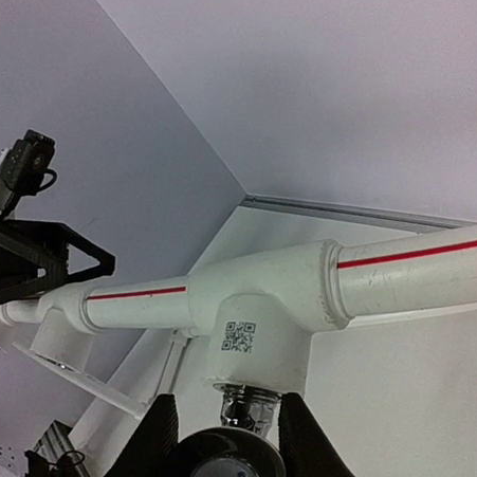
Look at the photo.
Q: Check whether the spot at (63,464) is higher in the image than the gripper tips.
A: no
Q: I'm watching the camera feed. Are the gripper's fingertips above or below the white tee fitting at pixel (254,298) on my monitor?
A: below
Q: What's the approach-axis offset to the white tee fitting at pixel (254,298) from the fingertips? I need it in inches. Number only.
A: 1.6
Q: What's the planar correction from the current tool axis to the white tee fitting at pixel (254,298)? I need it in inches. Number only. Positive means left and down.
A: -0.2, -0.3
